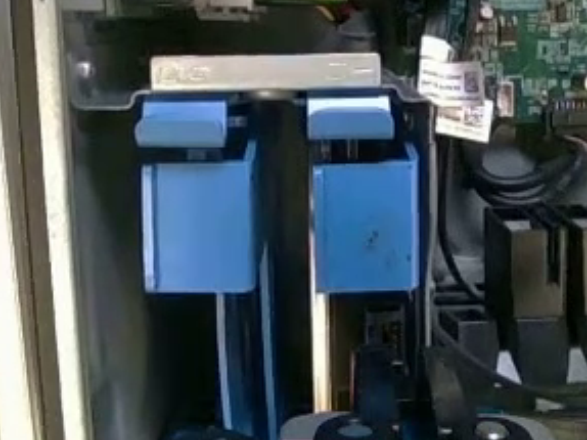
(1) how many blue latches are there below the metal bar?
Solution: there are two of them, side by side.
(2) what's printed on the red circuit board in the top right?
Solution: that circuit board is green, not red, and no print on it is readable.
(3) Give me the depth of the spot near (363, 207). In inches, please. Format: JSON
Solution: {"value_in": 6.3}
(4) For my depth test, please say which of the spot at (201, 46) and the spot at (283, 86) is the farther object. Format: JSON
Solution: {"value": "spot at (201, 46)"}
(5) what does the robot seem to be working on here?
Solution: it seems to be working inside an open computer case, maybe handling parts in the drive bays.
